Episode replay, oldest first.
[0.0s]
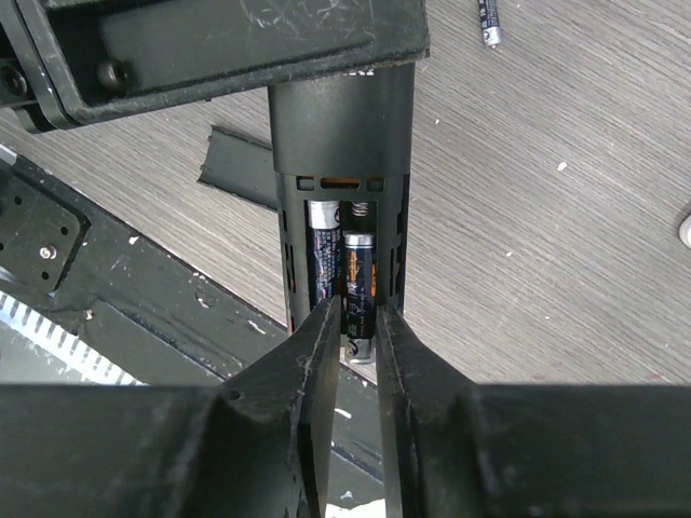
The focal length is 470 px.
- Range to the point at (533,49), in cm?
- Roughly 26.6 cm.
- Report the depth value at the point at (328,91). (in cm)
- About 12.2 cm from the camera.
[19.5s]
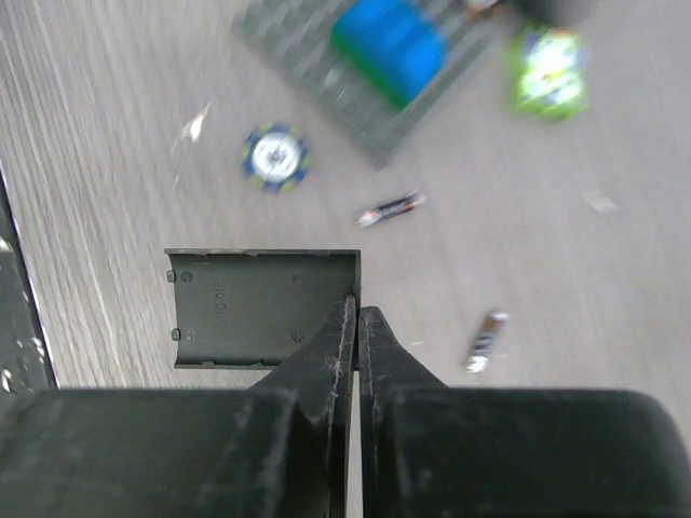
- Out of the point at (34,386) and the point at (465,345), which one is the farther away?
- The point at (465,345) is more distant.
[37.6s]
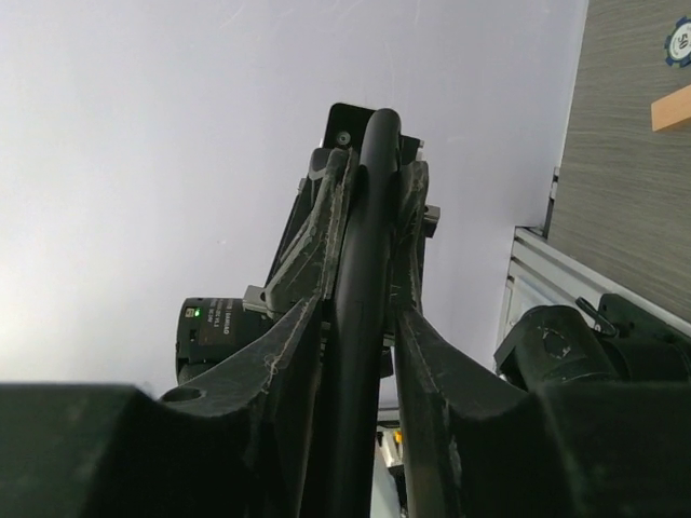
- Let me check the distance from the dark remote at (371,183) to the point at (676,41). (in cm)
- 37.9 cm or so.
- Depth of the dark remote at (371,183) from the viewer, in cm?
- 14.7 cm from the camera.
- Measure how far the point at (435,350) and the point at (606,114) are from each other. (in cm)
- I'd say 46.6 cm.
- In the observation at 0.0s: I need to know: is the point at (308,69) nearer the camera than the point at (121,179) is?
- yes
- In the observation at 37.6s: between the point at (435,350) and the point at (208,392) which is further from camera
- My answer is the point at (435,350).
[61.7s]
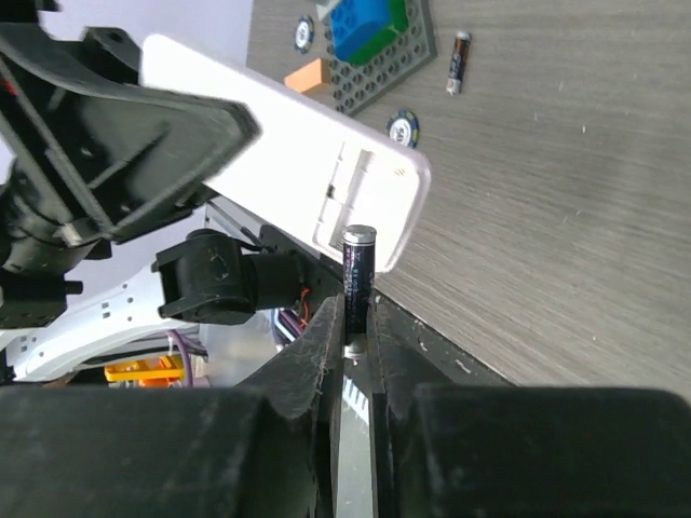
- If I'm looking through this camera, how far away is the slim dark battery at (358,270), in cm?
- I'd estimate 13.8 cm.
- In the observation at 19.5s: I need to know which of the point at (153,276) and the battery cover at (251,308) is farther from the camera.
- Looks like the point at (153,276).
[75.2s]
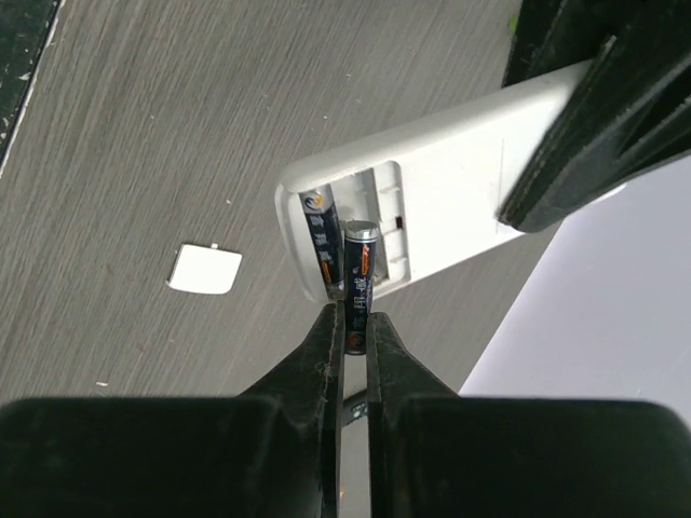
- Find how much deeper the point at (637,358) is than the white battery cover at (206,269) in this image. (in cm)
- Approximately 32.0 cm.
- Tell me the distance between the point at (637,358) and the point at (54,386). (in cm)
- Estimated: 71.8 cm.
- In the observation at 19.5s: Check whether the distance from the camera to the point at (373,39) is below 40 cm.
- yes
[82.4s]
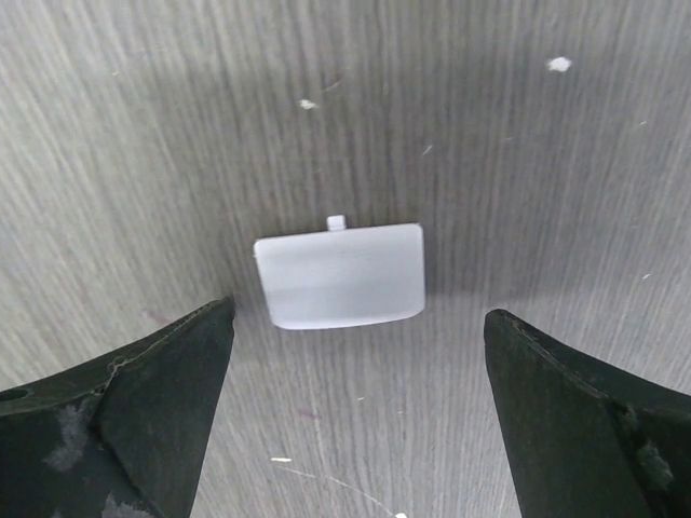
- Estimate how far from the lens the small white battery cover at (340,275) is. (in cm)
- It's about 14.6 cm away.
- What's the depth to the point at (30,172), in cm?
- I'd say 12.5 cm.
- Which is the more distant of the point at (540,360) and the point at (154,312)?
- The point at (154,312), I'd say.
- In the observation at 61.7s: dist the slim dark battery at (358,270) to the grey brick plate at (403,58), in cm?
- roughly 29.4 cm
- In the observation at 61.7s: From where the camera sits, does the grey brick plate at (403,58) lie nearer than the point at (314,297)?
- yes
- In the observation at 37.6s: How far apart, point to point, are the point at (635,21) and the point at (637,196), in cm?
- approx 16.4 cm
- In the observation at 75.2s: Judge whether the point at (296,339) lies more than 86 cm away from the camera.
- no
